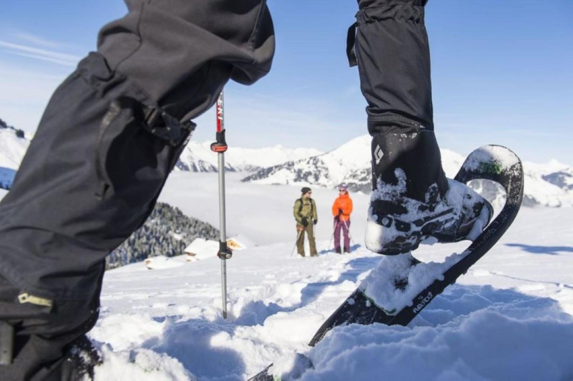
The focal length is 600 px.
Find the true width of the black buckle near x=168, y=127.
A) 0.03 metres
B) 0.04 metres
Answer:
B)
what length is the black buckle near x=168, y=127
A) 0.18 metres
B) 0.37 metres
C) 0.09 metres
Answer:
C)
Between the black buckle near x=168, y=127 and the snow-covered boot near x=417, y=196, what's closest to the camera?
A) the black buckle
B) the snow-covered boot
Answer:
A)
